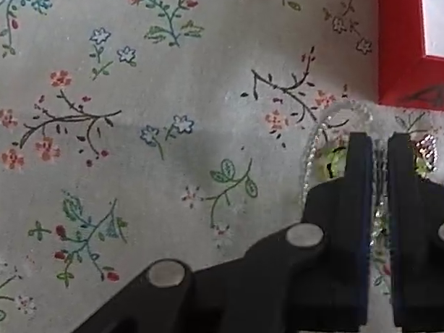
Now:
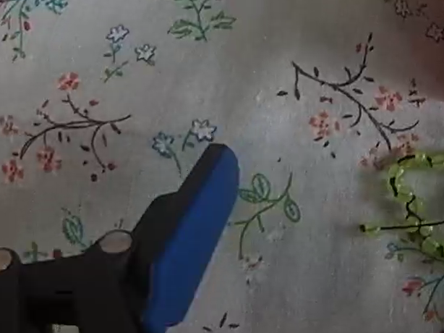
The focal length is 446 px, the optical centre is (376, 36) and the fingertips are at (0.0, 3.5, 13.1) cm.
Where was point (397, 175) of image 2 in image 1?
[333, 162]
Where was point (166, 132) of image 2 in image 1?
[153, 125]
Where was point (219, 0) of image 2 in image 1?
[188, 10]
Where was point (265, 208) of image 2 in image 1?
[231, 187]
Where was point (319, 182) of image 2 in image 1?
[272, 166]
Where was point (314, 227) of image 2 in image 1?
[269, 202]
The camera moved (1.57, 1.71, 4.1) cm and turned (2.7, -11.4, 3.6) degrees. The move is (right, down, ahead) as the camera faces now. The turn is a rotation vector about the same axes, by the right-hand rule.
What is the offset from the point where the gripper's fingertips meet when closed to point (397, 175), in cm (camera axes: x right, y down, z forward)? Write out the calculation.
Match in image 1: (333, 162)
Lens distortion: too large to triangulate
Estimated depth ~ 15.3 cm
Right of the camera ~ 0.8 cm
Down from the camera ~ 4.9 cm
Offset = (right, down, depth) - fingertips = (0.8, 4.9, 15.3) - (0.0, 3.5, 13.1) = (0.8, 1.4, 2.2) cm
If I closed now, would that point be between the fingertips? no
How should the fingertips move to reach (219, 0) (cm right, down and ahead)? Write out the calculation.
Match in image 1: (188, 10)
Lens distortion: too large to triangulate
Estimated depth ~ 18.0 cm
Right of the camera ~ -6.6 cm
Down from the camera ~ -1.5 cm
Offset = (right, down, depth) - fingertips = (-6.6, -1.5, 18.0) - (0.0, 3.5, 13.1) = (-6.6, -5.0, 4.9) cm
If I closed now, would that point be between the fingertips? no
